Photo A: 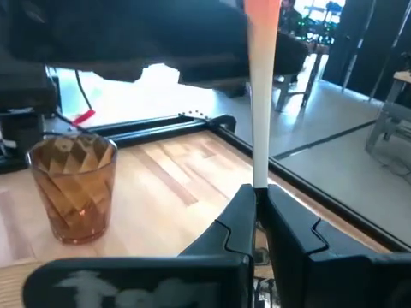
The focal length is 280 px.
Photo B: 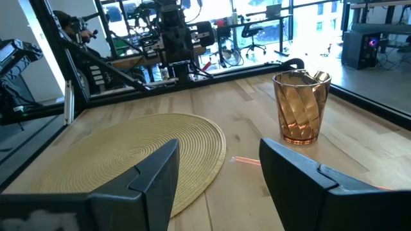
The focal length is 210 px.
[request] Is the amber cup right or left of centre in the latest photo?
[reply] right
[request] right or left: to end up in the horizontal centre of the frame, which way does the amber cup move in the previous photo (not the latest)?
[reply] right
